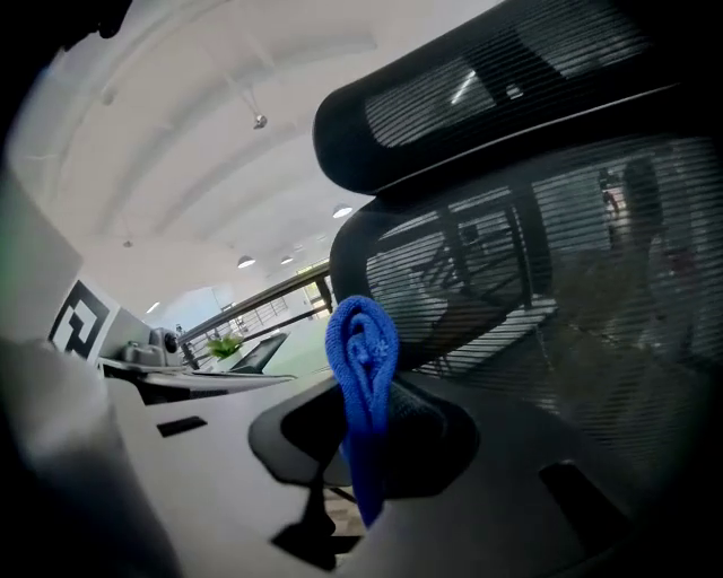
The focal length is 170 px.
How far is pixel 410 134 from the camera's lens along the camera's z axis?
0.101m

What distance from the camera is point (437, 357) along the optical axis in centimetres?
14.1

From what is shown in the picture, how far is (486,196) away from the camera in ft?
0.315

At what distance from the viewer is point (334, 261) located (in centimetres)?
20.5

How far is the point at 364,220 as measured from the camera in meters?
0.171

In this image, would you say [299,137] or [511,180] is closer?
[511,180]

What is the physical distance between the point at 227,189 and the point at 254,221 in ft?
5.215

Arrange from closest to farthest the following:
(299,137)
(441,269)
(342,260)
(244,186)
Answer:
(441,269)
(342,260)
(299,137)
(244,186)

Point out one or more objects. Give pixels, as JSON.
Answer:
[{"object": "separate headrest", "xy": [475, 103]}]

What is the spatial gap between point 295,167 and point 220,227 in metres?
2.772

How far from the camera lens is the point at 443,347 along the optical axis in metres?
0.136

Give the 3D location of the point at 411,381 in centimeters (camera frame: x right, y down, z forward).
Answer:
(2.4, 4.9, 8.1)

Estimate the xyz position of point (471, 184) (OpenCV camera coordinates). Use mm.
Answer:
(74, -73, 99)

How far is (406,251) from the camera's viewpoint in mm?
147

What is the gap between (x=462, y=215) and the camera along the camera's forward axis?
11.1 cm

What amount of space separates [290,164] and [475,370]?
4495mm

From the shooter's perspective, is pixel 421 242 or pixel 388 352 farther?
pixel 421 242

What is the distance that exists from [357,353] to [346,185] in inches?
5.26
